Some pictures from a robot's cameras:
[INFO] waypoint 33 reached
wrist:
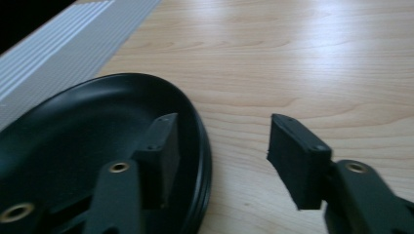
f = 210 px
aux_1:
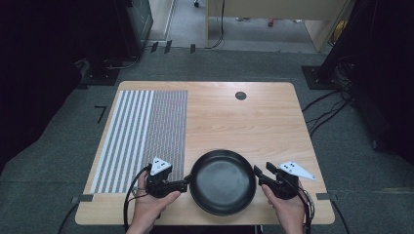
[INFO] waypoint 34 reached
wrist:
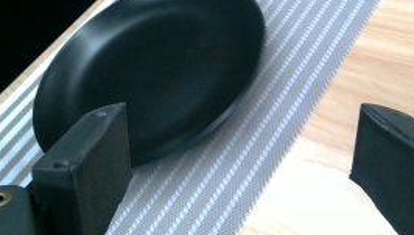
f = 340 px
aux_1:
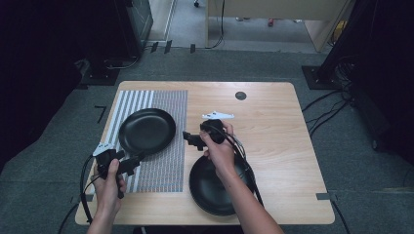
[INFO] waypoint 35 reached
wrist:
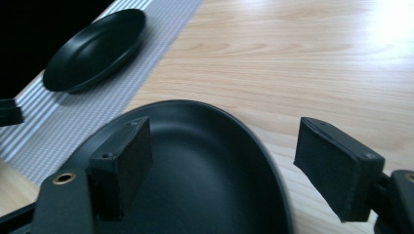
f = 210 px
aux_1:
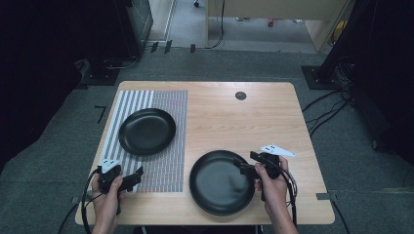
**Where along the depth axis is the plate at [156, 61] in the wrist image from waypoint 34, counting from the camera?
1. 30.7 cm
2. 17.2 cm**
1

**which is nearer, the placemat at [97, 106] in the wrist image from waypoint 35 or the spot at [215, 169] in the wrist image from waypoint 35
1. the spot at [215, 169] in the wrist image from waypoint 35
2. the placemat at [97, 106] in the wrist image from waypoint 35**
1

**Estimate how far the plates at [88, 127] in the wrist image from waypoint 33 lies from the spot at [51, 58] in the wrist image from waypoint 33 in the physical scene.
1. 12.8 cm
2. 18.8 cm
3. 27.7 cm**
3

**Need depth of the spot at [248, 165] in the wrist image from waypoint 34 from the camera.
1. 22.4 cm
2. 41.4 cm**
1

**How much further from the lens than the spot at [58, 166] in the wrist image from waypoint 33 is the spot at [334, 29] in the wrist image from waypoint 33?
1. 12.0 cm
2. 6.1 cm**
2

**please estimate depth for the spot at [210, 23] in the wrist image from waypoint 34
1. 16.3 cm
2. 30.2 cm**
2

